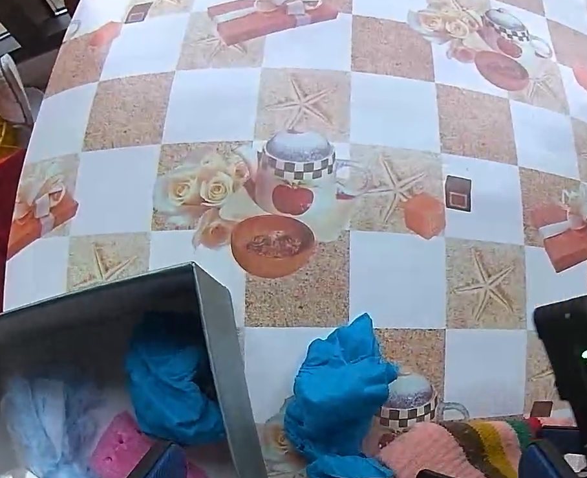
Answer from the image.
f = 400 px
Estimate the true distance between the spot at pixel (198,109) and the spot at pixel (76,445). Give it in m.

0.241 metres.

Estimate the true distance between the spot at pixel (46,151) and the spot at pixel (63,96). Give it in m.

0.050 metres.

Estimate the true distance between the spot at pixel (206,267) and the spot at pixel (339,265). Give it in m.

0.085 metres.

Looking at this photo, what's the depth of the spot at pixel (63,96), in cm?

28.0 centimetres.

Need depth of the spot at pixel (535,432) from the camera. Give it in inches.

8.3 inches.

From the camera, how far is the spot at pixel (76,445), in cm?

20.6 centimetres.

